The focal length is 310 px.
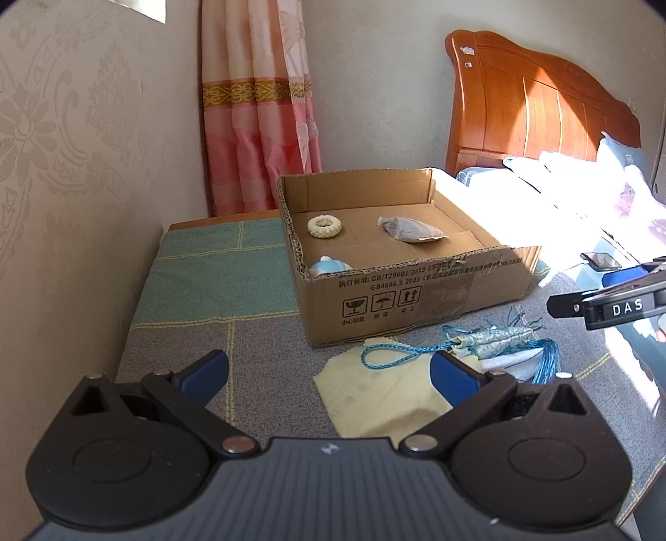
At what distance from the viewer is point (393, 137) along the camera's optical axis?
1.197m

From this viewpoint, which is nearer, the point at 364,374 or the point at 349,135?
the point at 364,374

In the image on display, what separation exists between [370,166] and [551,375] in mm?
1200

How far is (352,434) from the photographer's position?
0.603 feet

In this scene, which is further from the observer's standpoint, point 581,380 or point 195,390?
point 581,380

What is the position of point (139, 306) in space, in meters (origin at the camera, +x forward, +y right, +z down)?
(0.299, -0.211, 0.030)

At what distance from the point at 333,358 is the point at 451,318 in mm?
126

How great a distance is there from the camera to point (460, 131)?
40.57 inches

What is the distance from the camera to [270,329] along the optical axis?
282 mm

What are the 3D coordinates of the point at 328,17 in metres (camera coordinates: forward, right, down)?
(0.858, -0.003, -0.985)

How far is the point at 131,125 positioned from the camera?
30.7cm

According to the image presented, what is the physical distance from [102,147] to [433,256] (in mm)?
393

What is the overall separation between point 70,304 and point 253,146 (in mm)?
655

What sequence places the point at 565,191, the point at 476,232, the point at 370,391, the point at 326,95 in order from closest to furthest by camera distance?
the point at 370,391, the point at 476,232, the point at 565,191, the point at 326,95

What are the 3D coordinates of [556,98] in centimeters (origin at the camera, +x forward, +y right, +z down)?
(99.8, 109.7, -87.3)

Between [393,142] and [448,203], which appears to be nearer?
[448,203]

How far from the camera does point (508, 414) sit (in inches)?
2.85

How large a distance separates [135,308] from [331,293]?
255 millimetres

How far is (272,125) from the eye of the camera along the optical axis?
0.723 m

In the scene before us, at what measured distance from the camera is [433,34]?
0.929m

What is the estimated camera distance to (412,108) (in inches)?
44.45

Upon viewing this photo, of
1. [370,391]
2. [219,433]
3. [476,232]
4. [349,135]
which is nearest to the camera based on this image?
[219,433]

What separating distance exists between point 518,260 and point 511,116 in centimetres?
116.2
